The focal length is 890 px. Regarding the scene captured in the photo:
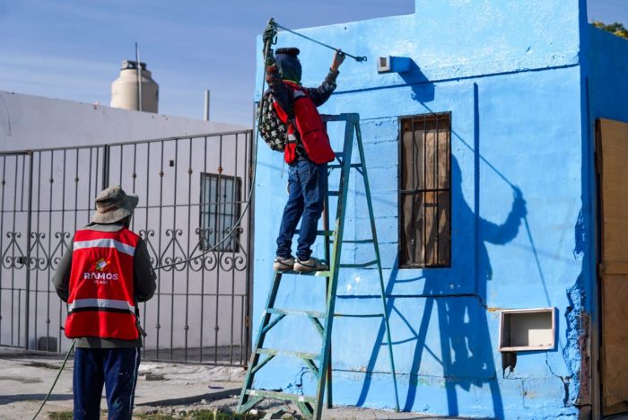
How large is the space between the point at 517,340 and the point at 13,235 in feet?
24.2

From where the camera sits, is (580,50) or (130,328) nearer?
(130,328)

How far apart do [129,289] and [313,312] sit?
5.69 ft

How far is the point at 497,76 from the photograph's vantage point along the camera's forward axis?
7.34 m

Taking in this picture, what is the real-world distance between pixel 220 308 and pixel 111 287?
9583mm

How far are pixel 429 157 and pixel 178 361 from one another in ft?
13.7

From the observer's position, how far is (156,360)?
1020 cm

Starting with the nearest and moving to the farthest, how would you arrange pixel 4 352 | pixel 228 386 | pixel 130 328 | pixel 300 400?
pixel 130 328, pixel 300 400, pixel 228 386, pixel 4 352

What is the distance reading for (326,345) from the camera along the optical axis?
21.0 feet

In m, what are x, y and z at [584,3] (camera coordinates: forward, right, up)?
(7.03, 2.15, 1.64)

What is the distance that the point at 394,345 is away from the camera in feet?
25.2

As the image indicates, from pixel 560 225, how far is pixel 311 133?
210 cm

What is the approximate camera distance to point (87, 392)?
17.7 ft

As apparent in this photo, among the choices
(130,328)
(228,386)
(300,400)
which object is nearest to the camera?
(130,328)

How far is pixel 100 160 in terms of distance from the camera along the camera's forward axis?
13.6 metres

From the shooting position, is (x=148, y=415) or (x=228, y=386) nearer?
(x=148, y=415)

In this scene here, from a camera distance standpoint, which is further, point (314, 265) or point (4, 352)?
point (4, 352)

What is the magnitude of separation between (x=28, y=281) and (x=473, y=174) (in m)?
6.61

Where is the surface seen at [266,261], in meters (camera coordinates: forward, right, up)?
(8.38, -0.45, -0.49)

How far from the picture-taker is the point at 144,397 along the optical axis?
7.91m

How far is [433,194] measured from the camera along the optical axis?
767cm

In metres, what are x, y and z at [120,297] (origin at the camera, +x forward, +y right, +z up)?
(5.38, -1.17, -0.53)

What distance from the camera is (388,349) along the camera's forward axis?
7691 millimetres
